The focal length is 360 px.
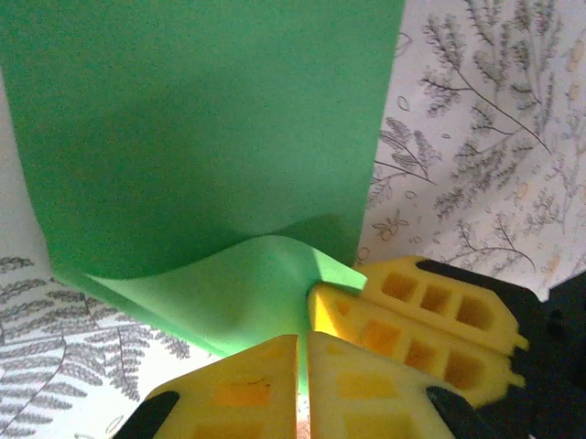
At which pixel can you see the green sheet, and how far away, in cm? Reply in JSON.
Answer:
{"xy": [200, 137], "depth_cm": 9.4}

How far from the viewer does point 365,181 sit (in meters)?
0.129

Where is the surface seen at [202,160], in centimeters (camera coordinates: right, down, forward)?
(-2.5, -1.6, 9.6)

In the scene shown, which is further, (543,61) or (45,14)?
(543,61)

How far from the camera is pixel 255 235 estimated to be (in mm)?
113

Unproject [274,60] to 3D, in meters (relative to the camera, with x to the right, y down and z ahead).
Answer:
(-0.006, -0.043, 0.097)

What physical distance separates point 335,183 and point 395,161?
0.090 feet

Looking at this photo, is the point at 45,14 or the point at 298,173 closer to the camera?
the point at 45,14

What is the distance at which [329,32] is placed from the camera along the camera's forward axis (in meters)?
0.102

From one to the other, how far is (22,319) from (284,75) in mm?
92

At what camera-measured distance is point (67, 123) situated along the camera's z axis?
0.078 metres

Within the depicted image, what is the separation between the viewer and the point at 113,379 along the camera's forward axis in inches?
4.14

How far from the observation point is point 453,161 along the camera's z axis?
151 millimetres

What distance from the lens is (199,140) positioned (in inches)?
3.70

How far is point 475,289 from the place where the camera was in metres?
0.114

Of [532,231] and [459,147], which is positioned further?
[532,231]

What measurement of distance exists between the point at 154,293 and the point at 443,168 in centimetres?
12.1

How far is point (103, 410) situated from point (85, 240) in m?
0.057
